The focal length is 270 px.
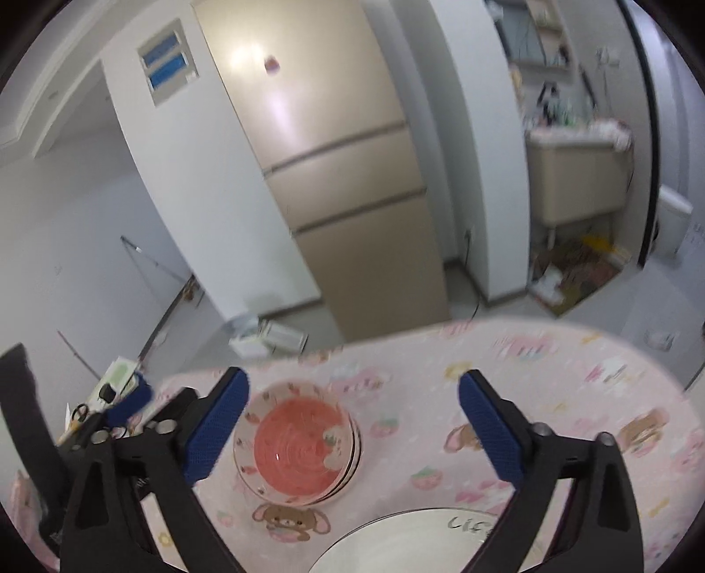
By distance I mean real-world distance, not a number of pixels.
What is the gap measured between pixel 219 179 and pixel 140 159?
618 millimetres

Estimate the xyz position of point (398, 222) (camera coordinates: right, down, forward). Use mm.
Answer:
(172, -261, 946)

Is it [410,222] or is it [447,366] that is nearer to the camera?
[447,366]

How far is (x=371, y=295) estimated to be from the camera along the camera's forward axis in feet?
3.726

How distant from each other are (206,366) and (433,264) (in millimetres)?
1627

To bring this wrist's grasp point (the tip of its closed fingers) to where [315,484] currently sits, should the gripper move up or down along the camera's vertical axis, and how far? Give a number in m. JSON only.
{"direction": "down", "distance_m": 0.148}

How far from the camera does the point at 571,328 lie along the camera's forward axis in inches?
11.15

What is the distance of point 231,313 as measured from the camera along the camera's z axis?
1867 mm

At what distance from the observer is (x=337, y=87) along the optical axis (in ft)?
2.177

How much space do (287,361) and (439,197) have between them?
132.8cm

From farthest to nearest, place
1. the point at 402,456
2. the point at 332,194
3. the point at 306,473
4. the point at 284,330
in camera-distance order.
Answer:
1. the point at 284,330
2. the point at 332,194
3. the point at 402,456
4. the point at 306,473

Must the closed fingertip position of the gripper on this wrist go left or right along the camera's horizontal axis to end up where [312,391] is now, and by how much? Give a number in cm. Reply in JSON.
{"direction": "left", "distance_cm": 3.9}

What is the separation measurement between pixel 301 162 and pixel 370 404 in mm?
781

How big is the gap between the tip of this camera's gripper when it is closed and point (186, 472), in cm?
9.0

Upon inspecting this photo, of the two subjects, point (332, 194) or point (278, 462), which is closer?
point (278, 462)

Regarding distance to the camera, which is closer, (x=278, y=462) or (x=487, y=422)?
(x=487, y=422)

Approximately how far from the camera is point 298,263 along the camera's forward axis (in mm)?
1637

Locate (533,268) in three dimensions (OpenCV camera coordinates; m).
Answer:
(1.112, -0.160, 1.376)

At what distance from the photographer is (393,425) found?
28.4 cm

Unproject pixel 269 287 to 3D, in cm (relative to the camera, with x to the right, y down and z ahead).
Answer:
(-54.0, -4.6, 173.8)

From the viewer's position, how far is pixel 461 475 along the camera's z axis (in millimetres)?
209

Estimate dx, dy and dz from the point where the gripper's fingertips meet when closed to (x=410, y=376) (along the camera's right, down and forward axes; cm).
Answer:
(7.4, 6.8, 20.2)

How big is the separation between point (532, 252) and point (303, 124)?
1.566 m

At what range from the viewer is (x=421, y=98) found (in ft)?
3.538

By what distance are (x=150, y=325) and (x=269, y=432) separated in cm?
295.4

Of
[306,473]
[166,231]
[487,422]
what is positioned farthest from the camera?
[166,231]

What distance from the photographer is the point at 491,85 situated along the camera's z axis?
678mm
